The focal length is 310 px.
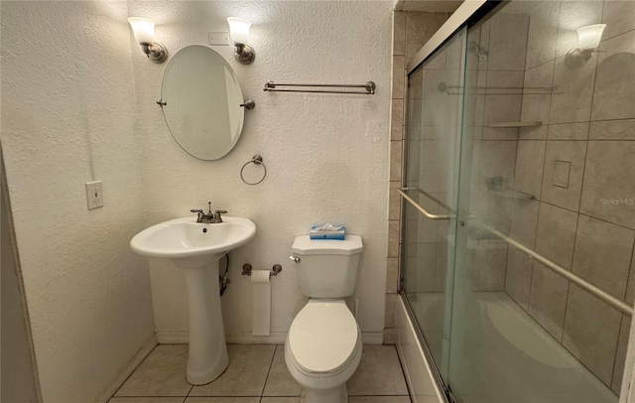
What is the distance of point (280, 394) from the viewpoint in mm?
1536

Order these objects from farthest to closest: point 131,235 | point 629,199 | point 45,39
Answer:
point 131,235
point 45,39
point 629,199

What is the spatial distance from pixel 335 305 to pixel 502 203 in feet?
3.05

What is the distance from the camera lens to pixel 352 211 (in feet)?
5.91

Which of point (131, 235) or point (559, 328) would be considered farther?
point (131, 235)

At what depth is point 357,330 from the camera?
1398 millimetres

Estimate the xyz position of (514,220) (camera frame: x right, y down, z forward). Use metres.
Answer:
(0.89, 0.09, 1.39)

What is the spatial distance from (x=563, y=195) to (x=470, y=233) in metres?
0.42

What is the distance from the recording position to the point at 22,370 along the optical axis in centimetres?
114

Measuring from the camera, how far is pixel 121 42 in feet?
5.30

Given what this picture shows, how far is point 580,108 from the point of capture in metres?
1.15

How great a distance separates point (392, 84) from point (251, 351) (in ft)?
5.72

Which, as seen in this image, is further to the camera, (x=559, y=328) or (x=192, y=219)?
(x=192, y=219)

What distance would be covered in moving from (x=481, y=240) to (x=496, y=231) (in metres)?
0.14

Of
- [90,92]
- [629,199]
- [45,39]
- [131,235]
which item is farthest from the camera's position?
[131,235]

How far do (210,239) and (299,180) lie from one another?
59 cm

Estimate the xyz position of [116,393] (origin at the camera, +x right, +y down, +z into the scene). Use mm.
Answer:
(-1010, 965, 1552)

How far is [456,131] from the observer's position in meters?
1.19

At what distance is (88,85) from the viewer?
141 cm

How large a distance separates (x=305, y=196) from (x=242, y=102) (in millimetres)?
617

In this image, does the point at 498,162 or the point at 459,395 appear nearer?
the point at 459,395

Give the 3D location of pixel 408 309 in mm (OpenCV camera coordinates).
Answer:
(490, 581, 1666)

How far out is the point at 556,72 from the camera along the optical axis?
122 cm
